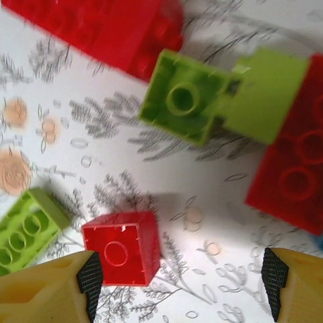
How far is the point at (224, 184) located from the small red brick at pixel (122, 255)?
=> 2.4 in
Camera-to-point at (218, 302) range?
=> 5.5 in
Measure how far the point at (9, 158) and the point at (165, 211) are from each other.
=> 4.2 in
